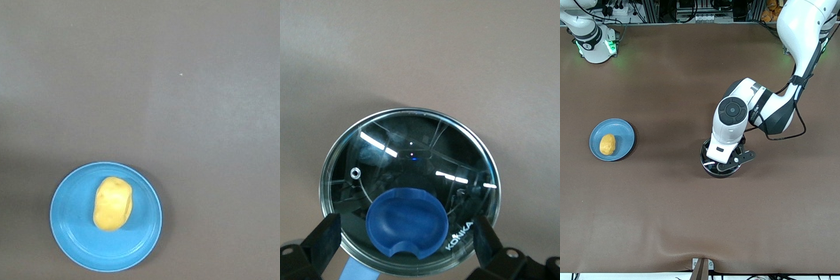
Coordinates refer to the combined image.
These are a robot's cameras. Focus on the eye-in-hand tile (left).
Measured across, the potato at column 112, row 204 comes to 2.5 inches.
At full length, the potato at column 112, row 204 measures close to 3.5 inches.
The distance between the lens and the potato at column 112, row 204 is 22.2 inches.
